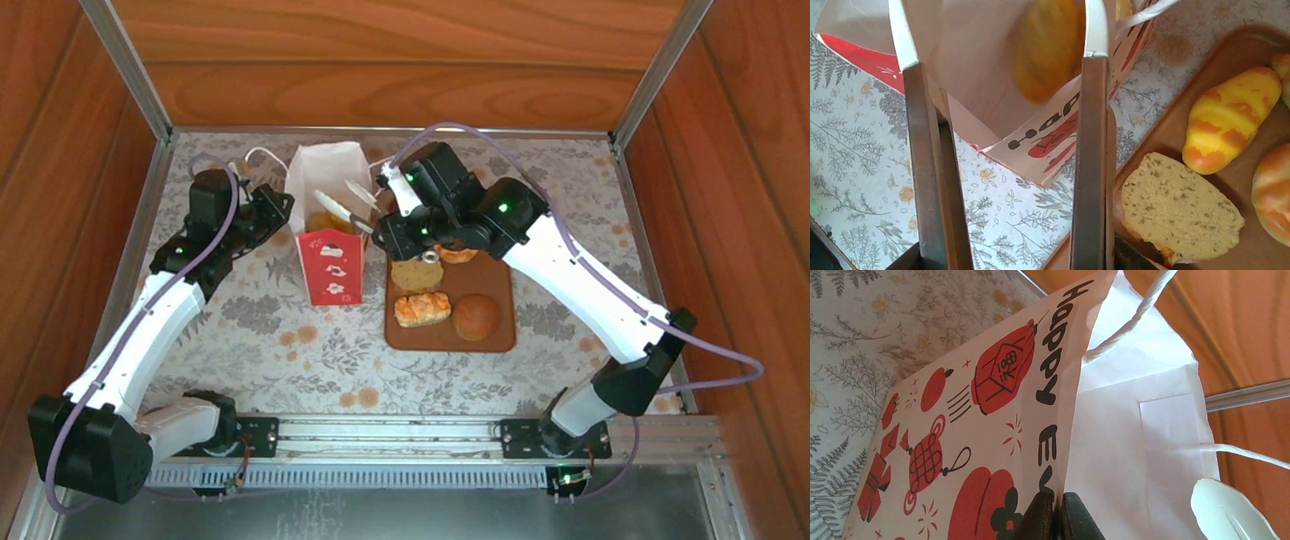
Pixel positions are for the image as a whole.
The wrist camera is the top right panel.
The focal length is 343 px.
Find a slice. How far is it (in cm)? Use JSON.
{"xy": [1180, 208], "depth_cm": 32.4}
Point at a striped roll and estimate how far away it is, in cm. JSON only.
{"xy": [1224, 120], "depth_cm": 31.6}
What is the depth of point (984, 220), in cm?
39.5
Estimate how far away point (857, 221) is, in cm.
43.5
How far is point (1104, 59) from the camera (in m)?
0.092
